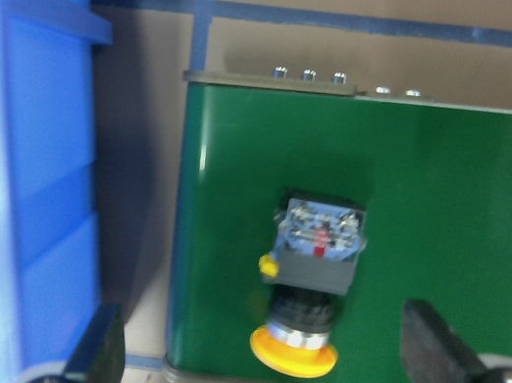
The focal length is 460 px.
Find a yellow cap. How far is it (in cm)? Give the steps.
Pixel: (289, 360)
Endpoints: (250, 343), (332, 366)
Span in pixels = √((332 - 250)² + (366 - 343)²) = 85 px
True span ≈ 4.3 cm
Depth = focal length × true span / span in pixels = 460 × 4.3 / 85 = 23.3 cm
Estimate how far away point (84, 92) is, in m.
0.264
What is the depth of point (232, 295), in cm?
23.6
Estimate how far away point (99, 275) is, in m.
0.307
